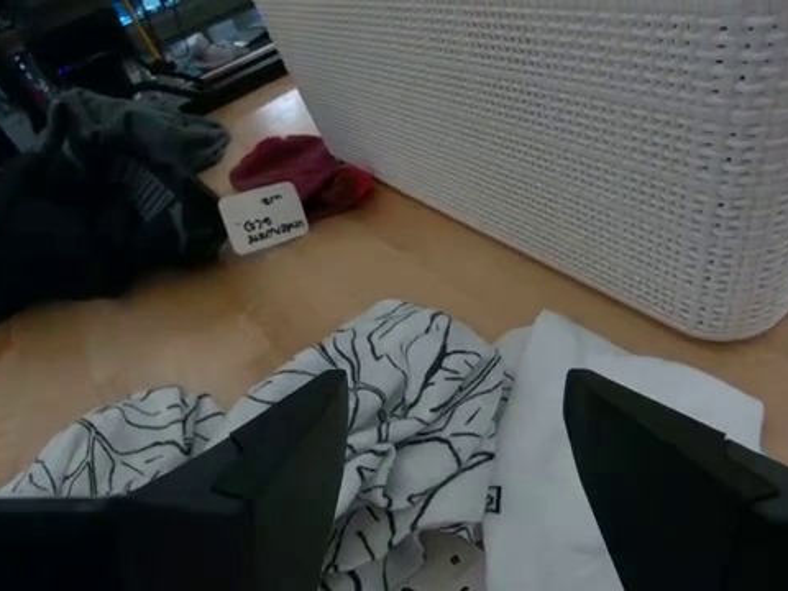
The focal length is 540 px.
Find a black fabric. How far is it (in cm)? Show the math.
Location: (69, 227)
Endpoints: (1, 176), (50, 299)
Apparent size = √((50 - 1)² + (299 - 176)²) = 132 px
True size ≈ 8.7 cm
Distance = focal length × true size / apparent size = 540 × 8.7 / 132 = 35.6 cm
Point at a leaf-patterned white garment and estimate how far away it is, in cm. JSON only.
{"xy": [424, 368], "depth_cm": 17.2}
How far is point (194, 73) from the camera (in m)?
0.65
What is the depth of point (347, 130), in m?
0.36
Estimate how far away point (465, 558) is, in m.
0.16
